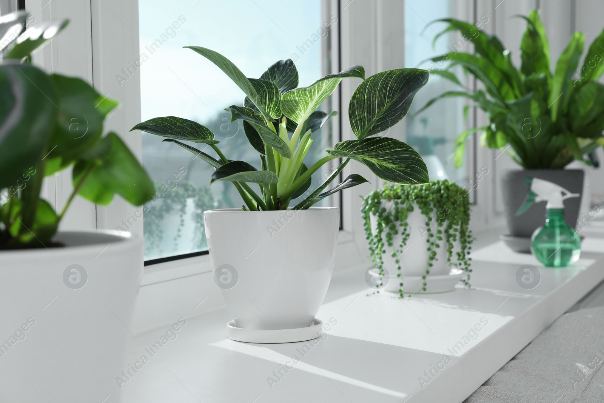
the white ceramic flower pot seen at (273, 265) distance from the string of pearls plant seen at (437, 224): 34 centimeters
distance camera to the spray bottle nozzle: 144 centimeters
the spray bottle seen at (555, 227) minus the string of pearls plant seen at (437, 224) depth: 24 centimeters
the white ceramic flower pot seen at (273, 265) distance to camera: 94 centimeters
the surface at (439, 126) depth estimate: 191 centimeters
